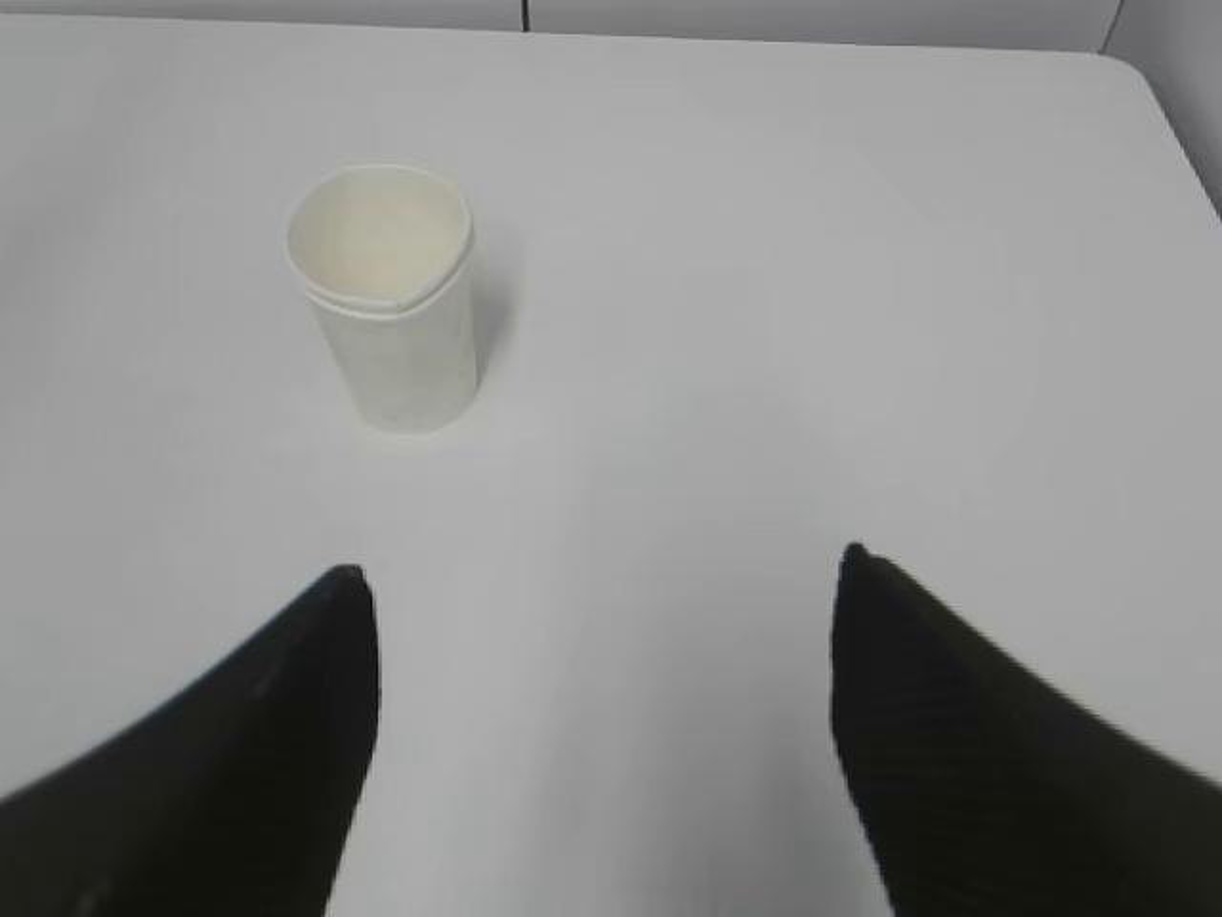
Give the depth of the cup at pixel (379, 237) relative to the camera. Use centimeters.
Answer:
Roughly 37.6 centimeters.
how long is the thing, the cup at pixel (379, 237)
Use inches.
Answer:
I'd guess 4.1 inches.
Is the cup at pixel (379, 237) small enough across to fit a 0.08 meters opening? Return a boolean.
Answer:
true
